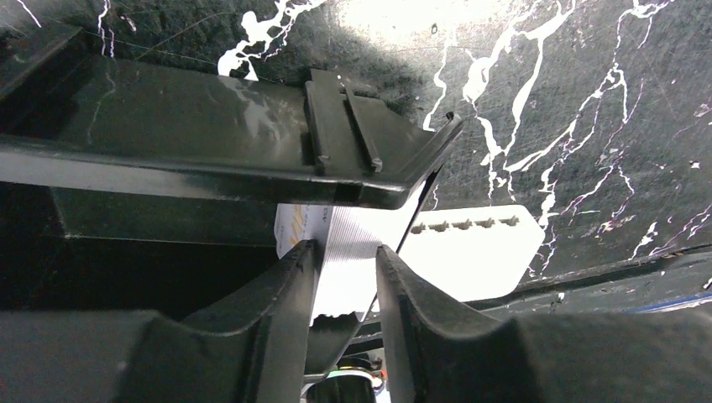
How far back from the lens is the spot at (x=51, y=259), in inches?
The spot at (x=51, y=259) sits about 7.0 inches away.
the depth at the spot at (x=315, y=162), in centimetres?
Depth: 10.0 centimetres.
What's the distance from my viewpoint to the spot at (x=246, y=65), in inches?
The camera is 5.8 inches from the spot at (x=246, y=65).
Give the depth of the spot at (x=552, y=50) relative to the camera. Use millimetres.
163 millimetres.
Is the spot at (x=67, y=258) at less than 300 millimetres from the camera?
yes
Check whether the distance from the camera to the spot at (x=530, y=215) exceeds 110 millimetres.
yes
